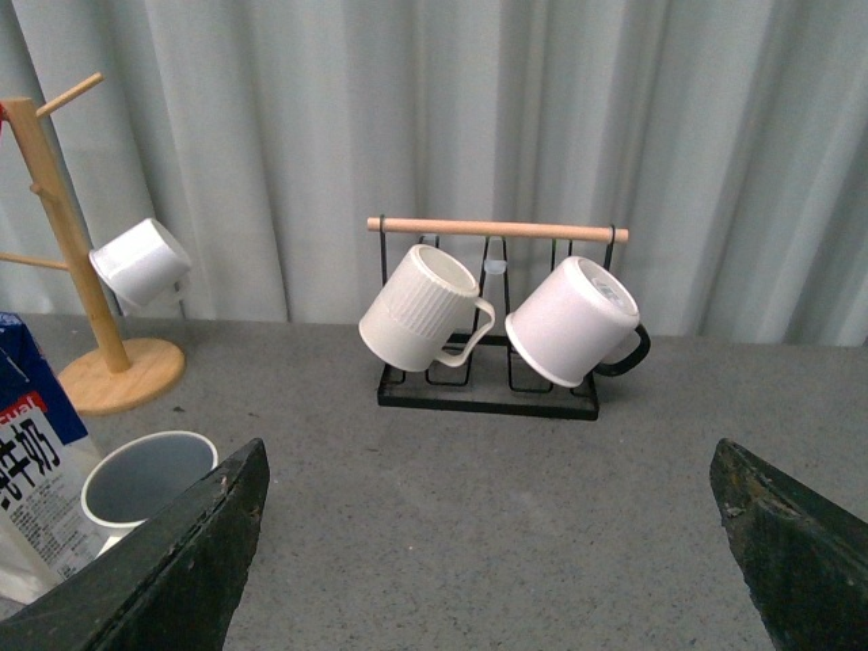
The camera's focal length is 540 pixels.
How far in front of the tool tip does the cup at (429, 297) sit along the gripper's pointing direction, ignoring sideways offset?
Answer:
Roughly 35.0cm.
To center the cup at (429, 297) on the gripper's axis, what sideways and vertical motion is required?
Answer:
1.4cm to the left, 14.2cm down.
